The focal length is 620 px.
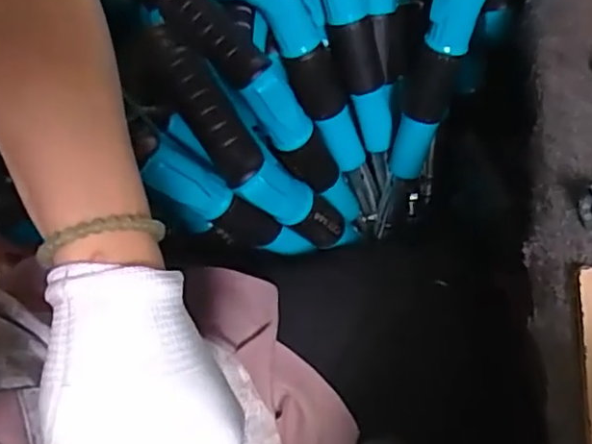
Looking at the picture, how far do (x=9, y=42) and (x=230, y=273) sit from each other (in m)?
0.210

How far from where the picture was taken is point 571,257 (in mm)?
279

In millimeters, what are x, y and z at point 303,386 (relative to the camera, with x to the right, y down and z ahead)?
(6, 108, 408)

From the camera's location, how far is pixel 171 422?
0.240m

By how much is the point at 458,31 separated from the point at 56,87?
28.4 cm

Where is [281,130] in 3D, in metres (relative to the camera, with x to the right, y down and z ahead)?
(-0.010, -0.066, 0.448)

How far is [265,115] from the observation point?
0.434m

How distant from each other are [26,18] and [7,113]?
0.136 ft

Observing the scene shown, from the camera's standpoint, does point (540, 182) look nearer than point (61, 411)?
No

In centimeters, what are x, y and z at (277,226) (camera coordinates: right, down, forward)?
(-1.3, 0.3, 46.3)

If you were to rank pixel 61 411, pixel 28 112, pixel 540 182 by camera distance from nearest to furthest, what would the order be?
pixel 61 411 → pixel 28 112 → pixel 540 182

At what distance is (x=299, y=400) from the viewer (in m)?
0.405

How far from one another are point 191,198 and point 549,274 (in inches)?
8.92

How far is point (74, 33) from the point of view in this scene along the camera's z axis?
27.9 cm

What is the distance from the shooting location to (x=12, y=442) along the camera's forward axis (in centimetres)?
31.3

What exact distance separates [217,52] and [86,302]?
228mm

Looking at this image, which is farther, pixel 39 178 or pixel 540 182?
pixel 540 182

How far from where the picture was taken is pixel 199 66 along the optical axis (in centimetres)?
41.2

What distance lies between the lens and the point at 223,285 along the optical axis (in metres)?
0.431

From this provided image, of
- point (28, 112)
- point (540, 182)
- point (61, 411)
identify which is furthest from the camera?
point (540, 182)

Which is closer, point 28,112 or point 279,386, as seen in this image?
point 28,112

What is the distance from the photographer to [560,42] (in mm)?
382

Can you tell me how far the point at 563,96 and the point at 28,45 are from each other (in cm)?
27.9
